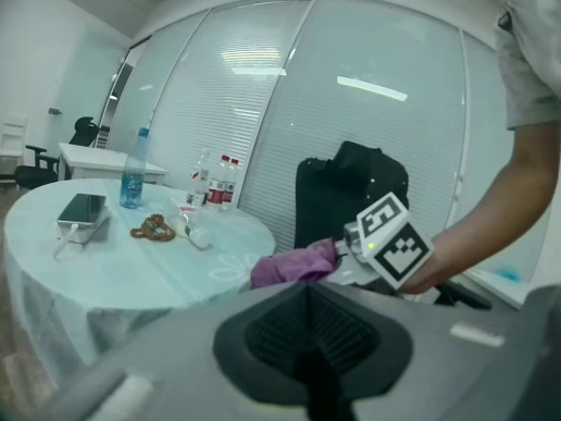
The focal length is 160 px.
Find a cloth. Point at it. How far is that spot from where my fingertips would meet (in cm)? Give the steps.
Where the fingertips would meet: at (310, 276), depth ≈ 11.0 cm
Cloth: at (294, 264), depth ≈ 21.6 cm
Ahead = object depth − fingertip depth = 21.6 − 11.0 = 10.6 cm
Right of the fingertips ≈ -1.5 cm
Down from the fingertips ≈ 3.5 cm
Distance = √(ahead² + right² + down²) = √(10.6² + (-1.5)² + 3.5²) = 11.3 cm
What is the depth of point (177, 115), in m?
1.035
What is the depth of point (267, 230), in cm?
62.7
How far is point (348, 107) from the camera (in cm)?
79.4
